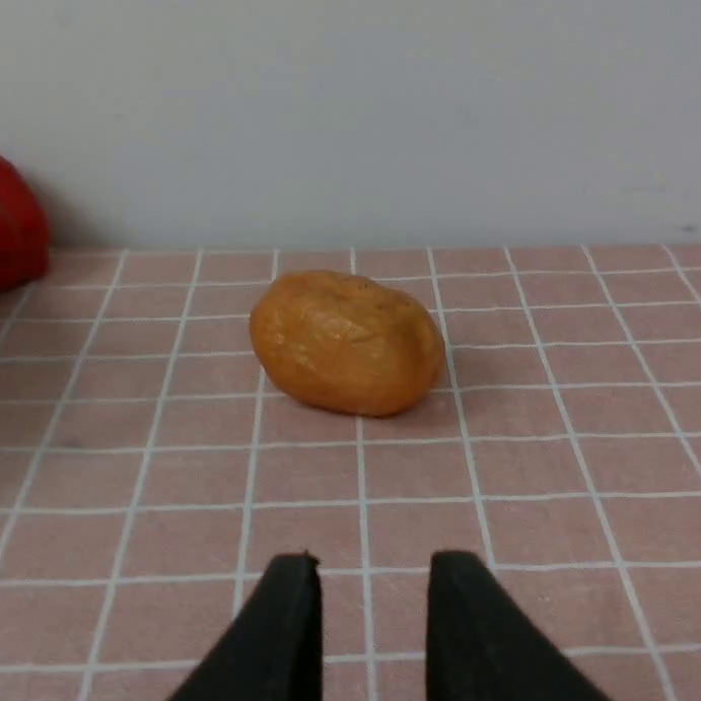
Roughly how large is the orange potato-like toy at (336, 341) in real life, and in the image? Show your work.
Actual size ≈ 9.3 cm
Endpoints: (249, 324), (442, 362)
Size in pixels = sqrt((442 - 249)^2 + (362 - 324)^2) = 197 px
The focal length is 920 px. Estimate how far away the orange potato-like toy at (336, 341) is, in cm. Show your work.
Depth = focal length * actual size / size in pixels = 920 * 9.3 / 197 = 43.4 cm
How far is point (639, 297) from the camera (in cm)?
52.2
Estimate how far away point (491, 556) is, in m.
0.354
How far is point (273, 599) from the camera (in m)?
0.101
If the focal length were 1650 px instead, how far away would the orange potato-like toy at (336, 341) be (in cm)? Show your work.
Depth = focal length * actual size / size in pixels = 1650 * 9.3 / 197 = 77.9 cm
